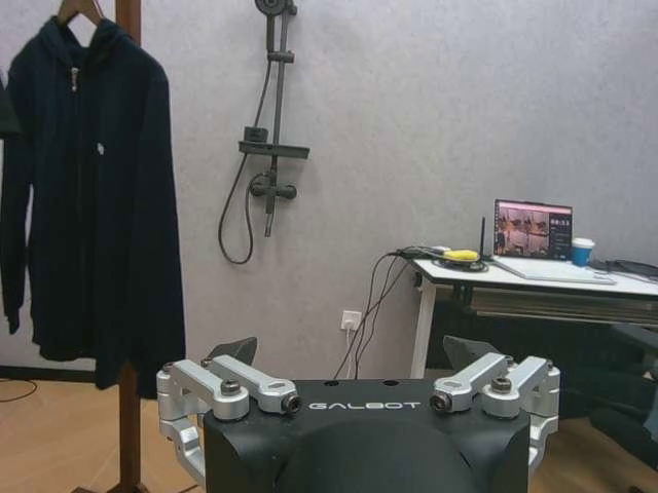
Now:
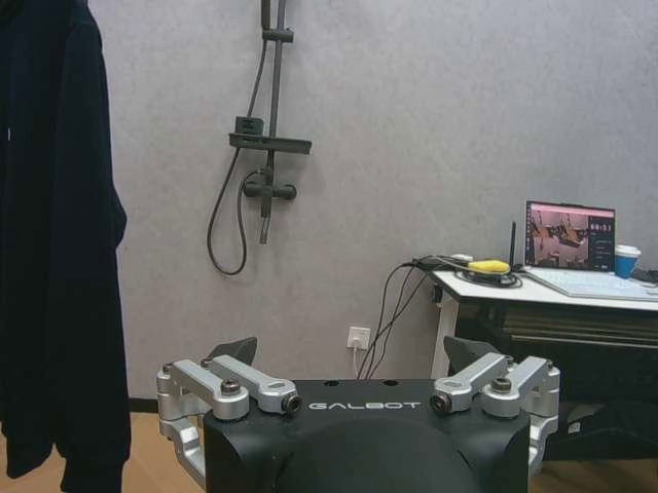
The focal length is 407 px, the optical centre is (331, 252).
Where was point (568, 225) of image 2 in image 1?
[531, 220]
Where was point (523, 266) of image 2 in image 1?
[492, 256]
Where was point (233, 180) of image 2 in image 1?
[242, 181]
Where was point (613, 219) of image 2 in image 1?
[570, 215]
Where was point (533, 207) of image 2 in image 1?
[500, 205]
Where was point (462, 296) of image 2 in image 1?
[436, 278]
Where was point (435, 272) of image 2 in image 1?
[415, 260]
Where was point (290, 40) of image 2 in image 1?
[291, 61]
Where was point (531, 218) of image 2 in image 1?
[498, 214]
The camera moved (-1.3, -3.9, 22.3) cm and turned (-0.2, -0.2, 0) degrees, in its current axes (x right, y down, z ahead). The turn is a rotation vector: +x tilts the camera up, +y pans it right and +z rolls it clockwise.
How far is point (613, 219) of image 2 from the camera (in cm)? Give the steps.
In image 1: (570, 215)
Lens distortion: small
Without the rotation = (570, 215) rotated by (0.2, 0.2, 0) degrees = (572, 213)
Shift in x = 572 - 613 = -41 px
Pixels from centre = 572 - 331 = 241 px
Depth = (focal length * move right - pixels from centre * move ahead) / shift = (407 * (-1.3) - 241 * 22.3) / (-41) = (-529.1 - 5374.3) / (-41) = -5903.4 / (-41) = 144.0 cm
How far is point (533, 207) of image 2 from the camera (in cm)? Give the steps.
In image 1: (500, 205)
Lens distortion: small
Without the rotation = (500, 205) rotated by (0.2, 0.2, 0) degrees = (502, 203)
Shift in x = 502 - 533 = -31 px
Pixels from centre = 502 - 331 = 171 px
Depth = (focal length * move right - pixels from centre * move ahead) / shift = (407 * (-1.3) - 171 * 22.3) / (-31) = (-529.1 - 3813.3) / (-31) = -4342.4 / (-31) = 140.1 cm
